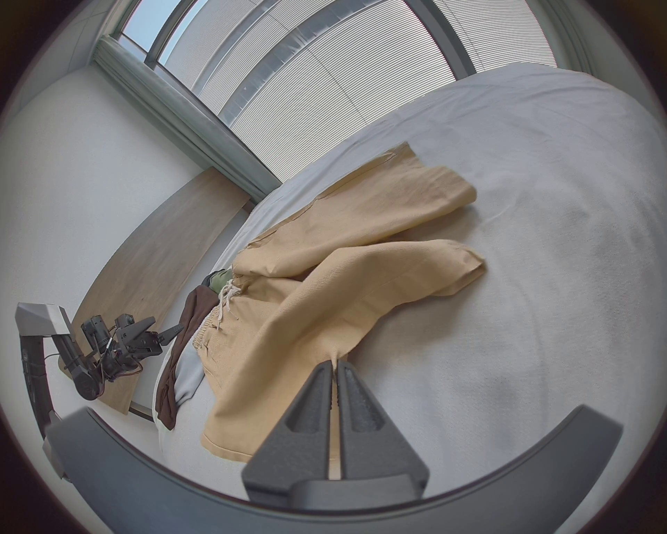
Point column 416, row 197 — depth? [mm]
Depth: 154 millimeters.

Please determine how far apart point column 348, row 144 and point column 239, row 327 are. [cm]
My estimate is 76.7 centimeters.

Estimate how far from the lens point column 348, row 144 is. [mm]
Maybe 670 millimeters.

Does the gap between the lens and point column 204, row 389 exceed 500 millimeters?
No

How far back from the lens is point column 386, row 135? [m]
It's about 0.436 meters away.

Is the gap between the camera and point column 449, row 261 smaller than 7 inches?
Yes

